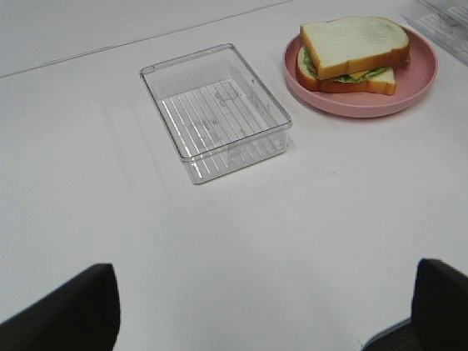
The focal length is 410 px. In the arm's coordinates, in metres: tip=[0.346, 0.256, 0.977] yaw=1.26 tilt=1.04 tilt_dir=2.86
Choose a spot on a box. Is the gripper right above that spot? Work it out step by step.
Box: pixel (226, 124)
Going straight down, the gripper lands: below the image
Offset right in the image ≈ -0.057 m
Offset up in the image ≈ 0.344 m
Image right, in the arm's axes = (cos(yaw), sin(yaw)) = (cos(1.26), sin(1.26)) = (0.306, 0.952)
Image up, in the arm's axes = (-sin(yaw), cos(yaw)) = (-0.952, 0.306)
Move = offset right × image right + offset up × image up = -0.057 × (0.306, 0.952) + 0.344 × (-0.952, 0.306) = (-0.345, 0.051) m
New position = tip + move = (0.346, 0.256) + (-0.345, 0.051) = (0.001, 0.307) m
Length of the move = √((-0.345)² + 0.051²) = 0.349 m
Lined up (within 0.02 m)? 0.349 ≥ 0.02, so no
